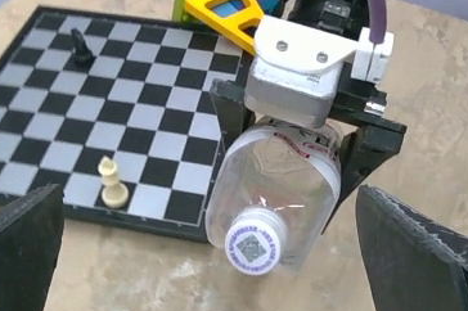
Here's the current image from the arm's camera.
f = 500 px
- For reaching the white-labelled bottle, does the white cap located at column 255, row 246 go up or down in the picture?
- Up
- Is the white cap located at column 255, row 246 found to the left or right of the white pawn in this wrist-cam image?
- Right
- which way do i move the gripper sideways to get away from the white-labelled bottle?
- Left
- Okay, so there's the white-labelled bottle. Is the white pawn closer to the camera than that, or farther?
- Farther
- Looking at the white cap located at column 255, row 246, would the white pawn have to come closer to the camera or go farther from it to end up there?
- Closer
